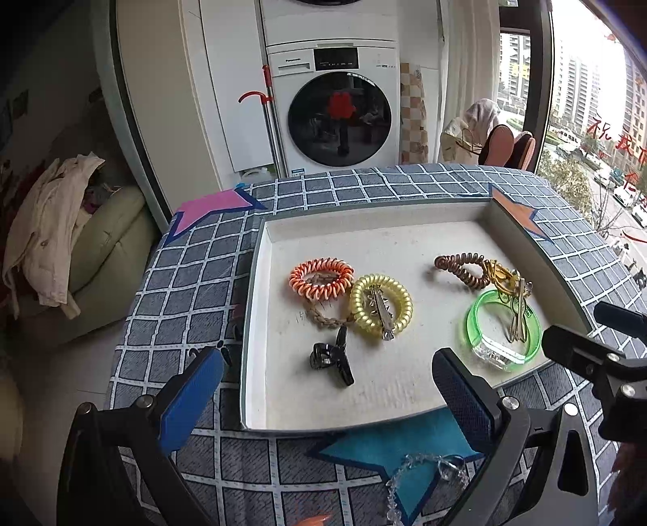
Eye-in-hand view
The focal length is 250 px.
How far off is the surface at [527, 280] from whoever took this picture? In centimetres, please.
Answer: 20.8 cm
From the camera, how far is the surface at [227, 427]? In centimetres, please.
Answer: 14.8 cm
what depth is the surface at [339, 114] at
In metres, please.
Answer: 0.980 m
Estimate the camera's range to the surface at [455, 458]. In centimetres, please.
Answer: 11.7 cm
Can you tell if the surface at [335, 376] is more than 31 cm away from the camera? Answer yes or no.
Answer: No
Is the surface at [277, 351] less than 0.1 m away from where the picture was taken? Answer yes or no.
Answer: No
